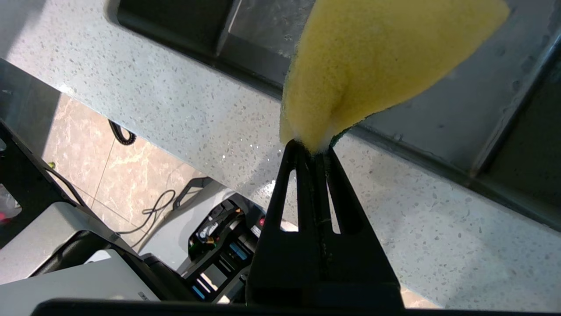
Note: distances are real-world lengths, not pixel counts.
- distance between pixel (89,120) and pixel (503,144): 2.03m
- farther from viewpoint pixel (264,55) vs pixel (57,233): pixel (264,55)
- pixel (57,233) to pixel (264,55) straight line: 0.41m
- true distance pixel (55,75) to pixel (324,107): 0.38m
